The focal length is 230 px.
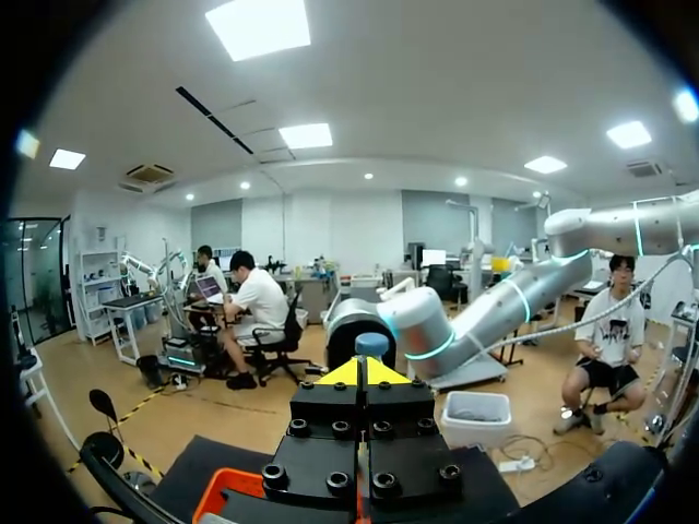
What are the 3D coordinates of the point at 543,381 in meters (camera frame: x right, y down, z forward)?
(1.738, 1.033, 1.504)

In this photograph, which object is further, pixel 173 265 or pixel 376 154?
pixel 173 265

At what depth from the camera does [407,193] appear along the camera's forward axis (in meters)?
4.998

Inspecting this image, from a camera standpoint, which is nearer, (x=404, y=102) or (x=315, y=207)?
(x=404, y=102)

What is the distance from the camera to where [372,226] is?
5000mm

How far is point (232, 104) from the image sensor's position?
4.898 ft

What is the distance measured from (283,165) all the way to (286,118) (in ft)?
3.997

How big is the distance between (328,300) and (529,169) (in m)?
4.361

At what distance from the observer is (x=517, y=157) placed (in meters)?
2.734

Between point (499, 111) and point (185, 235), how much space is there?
22.309 feet

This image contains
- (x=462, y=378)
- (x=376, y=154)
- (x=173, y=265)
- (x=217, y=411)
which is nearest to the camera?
(x=217, y=411)

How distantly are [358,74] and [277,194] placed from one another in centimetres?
391.9

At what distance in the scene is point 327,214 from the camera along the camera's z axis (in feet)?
15.228

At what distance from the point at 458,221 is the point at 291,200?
3.923 meters

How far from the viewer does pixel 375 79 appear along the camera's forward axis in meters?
1.463

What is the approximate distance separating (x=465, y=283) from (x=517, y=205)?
325.8 centimetres

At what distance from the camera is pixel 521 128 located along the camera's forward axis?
1892mm

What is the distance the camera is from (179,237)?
4.499m

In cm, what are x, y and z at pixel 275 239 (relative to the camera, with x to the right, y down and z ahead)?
(-188.9, -74.6, 492.3)

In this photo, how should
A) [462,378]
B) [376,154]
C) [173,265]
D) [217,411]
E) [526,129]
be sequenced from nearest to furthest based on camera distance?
1. [217,411]
2. [462,378]
3. [526,129]
4. [376,154]
5. [173,265]

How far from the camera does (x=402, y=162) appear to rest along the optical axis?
10.737 ft

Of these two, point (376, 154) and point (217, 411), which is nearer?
point (217, 411)

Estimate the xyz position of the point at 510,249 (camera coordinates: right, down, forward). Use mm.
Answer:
(3514, -549, 4594)
